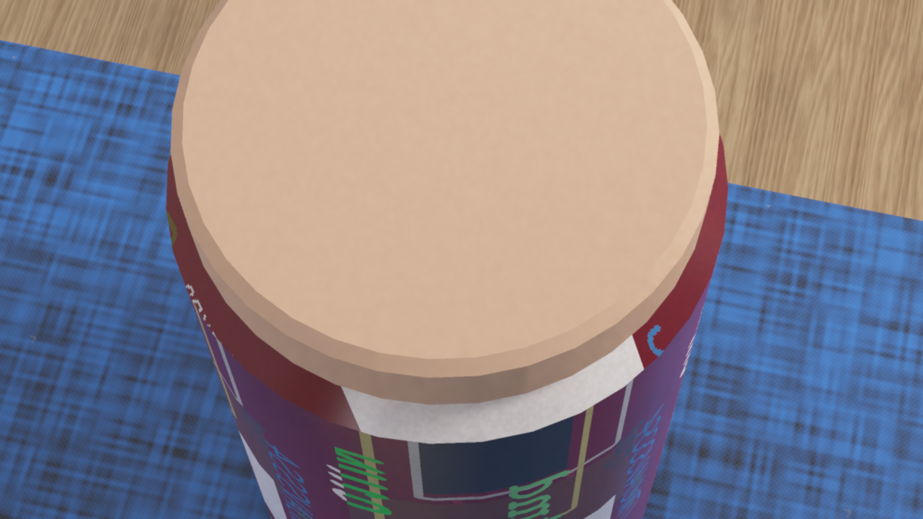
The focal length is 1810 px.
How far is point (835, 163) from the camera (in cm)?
133.7
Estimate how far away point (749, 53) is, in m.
1.38
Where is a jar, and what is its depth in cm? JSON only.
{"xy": [448, 247], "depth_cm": 25.8}
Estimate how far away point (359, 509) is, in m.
0.31
